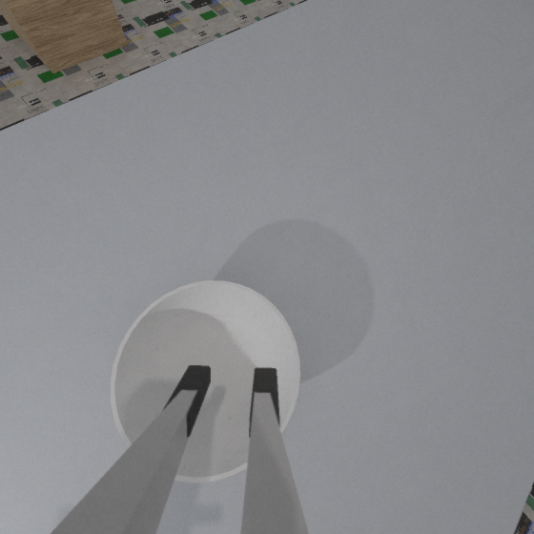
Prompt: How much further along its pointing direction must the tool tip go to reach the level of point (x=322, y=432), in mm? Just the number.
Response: 101

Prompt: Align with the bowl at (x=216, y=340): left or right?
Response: left

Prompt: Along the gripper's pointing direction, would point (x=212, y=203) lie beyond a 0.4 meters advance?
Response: nope

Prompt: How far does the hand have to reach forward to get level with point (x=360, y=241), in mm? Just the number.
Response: 194

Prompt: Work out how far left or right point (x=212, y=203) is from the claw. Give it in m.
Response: left: 0.050

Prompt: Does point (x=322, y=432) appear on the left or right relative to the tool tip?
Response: right

